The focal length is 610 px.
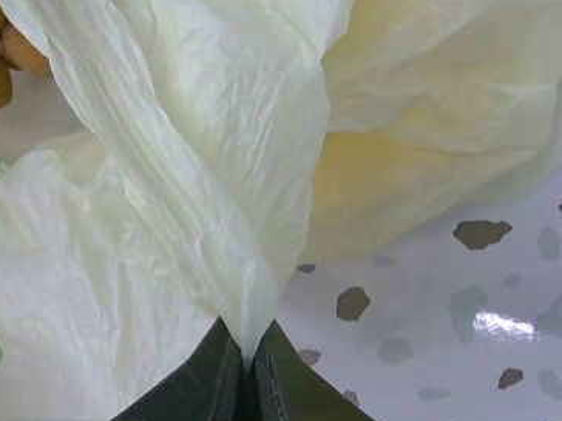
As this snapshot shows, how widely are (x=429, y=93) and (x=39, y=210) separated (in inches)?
5.48

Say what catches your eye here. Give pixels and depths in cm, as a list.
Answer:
- bag (212,59): 13.6 cm

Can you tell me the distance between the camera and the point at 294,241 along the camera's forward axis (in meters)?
0.151

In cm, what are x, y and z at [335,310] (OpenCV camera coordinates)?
(2.2, 4.1, 24.6)

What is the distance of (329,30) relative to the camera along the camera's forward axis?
142mm

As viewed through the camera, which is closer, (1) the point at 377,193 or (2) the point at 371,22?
(2) the point at 371,22

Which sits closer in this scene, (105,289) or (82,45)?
(82,45)

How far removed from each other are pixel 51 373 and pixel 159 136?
129 mm

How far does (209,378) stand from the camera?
0.097 m

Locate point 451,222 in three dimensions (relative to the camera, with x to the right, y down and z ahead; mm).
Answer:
(61, 5, 222)

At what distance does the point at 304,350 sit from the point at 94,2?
0.165 meters

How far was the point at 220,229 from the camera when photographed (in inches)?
5.17

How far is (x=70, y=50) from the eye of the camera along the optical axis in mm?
139

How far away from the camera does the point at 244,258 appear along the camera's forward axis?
0.129m

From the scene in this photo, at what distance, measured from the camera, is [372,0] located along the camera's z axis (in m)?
0.176

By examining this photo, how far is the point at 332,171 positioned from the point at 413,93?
0.041 metres

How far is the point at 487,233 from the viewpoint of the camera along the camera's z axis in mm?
217

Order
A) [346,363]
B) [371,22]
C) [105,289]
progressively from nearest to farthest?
[371,22]
[105,289]
[346,363]
